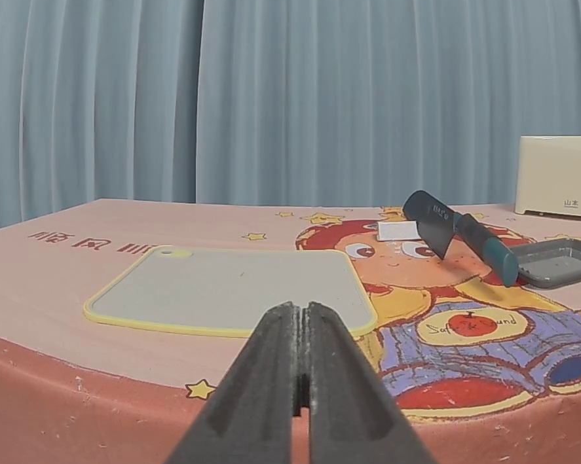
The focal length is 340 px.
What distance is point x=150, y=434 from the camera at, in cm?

18.4

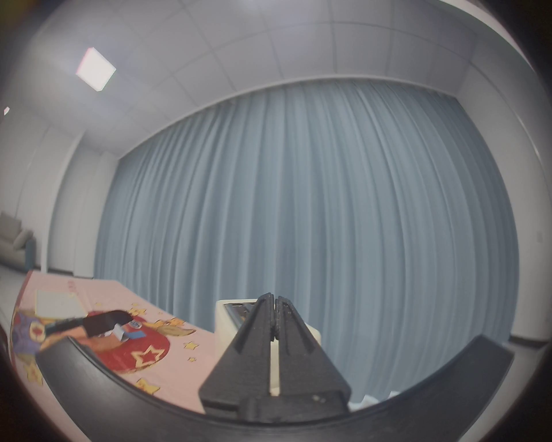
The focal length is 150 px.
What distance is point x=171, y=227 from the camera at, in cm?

118.3

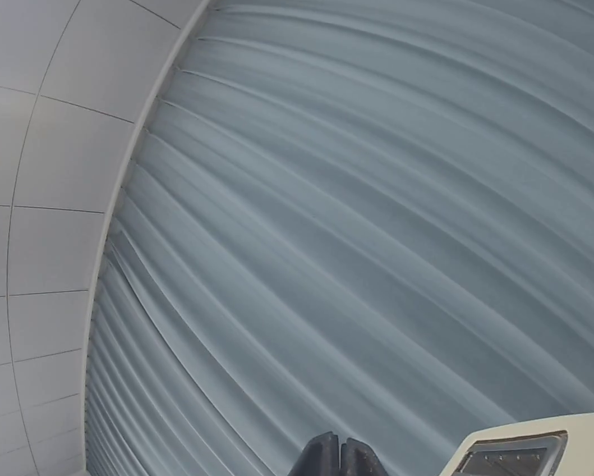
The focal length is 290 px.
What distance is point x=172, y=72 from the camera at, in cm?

161.2

